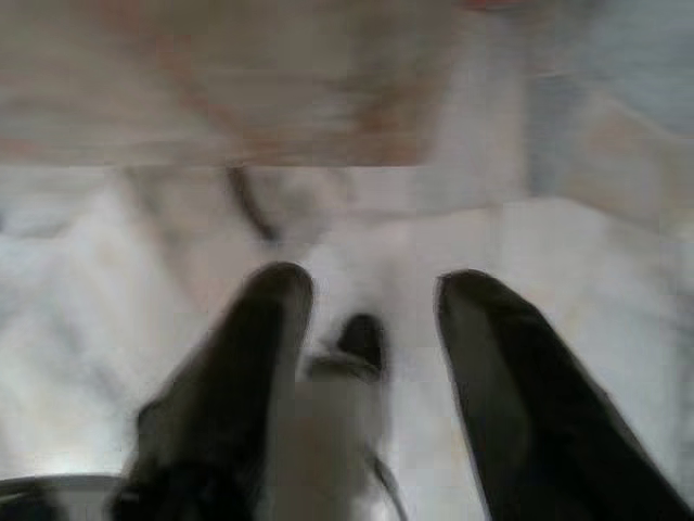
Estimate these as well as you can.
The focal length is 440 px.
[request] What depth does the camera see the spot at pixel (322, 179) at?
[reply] about 25.5 in
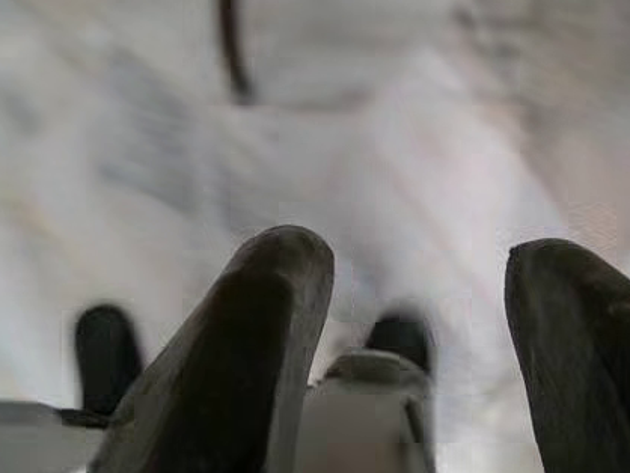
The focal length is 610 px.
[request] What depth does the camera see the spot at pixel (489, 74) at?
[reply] about 26.0 in
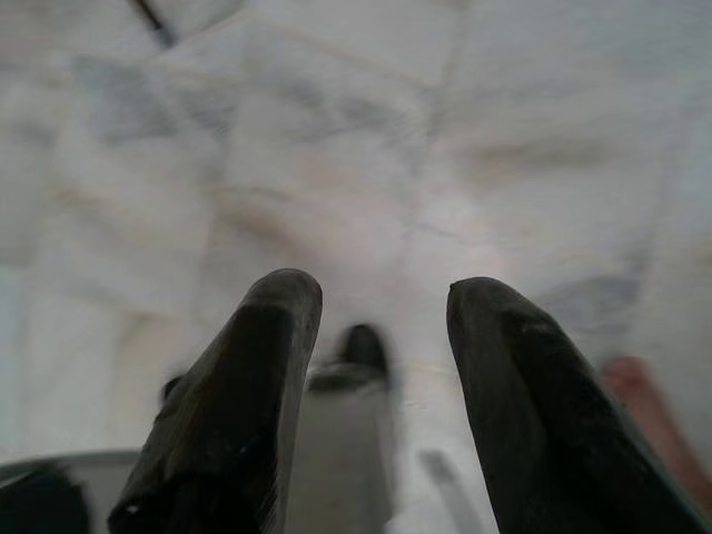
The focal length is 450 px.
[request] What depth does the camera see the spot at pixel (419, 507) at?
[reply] about 24.3 in
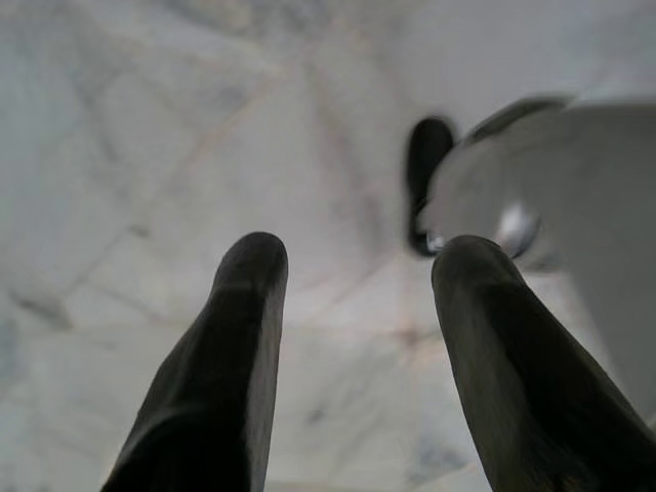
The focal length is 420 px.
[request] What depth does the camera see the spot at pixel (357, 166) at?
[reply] about 23.6 in
